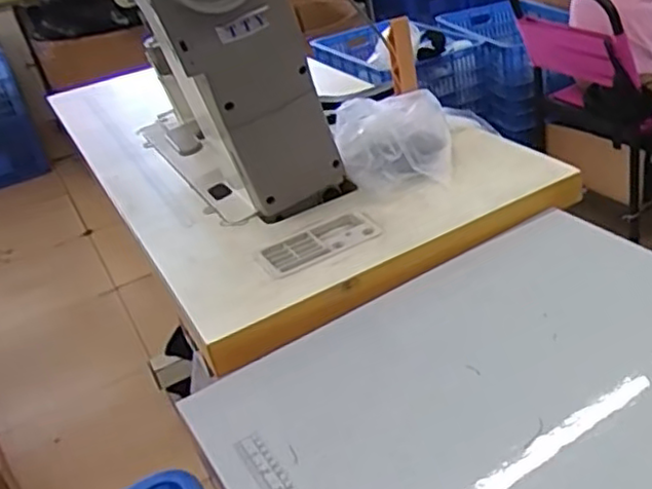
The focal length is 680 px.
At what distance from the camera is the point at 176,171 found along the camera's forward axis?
1.181 m

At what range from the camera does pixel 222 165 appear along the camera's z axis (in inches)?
44.71

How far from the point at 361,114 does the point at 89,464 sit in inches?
50.37

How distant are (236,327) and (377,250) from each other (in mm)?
194

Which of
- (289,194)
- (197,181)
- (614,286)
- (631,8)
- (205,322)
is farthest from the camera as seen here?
(631,8)

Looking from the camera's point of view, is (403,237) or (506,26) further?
(506,26)

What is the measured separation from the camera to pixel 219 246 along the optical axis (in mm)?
952

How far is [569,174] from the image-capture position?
0.913 metres

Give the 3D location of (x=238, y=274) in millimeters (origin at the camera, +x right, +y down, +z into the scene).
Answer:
(-105, 36, 874)

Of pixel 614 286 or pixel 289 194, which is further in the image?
pixel 289 194

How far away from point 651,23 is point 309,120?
49.47 inches

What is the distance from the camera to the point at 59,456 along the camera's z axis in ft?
6.215

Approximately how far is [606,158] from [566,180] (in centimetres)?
98.7

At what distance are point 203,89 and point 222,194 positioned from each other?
24.3cm

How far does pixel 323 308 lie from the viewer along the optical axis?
0.809 m

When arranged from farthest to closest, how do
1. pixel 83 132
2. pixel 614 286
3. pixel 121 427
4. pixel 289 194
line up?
pixel 121 427 → pixel 83 132 → pixel 289 194 → pixel 614 286

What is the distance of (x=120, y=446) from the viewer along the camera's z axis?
6.099 feet

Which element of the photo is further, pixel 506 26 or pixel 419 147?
pixel 506 26

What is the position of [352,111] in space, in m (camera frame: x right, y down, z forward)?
(0.041, -0.202, 1.033)

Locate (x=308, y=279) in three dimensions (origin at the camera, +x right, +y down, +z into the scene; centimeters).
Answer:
(-1.9, 4.1, 82.9)

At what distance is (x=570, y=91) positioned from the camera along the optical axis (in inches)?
80.11

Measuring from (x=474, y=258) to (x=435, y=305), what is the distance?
115mm

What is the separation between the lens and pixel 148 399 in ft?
6.199
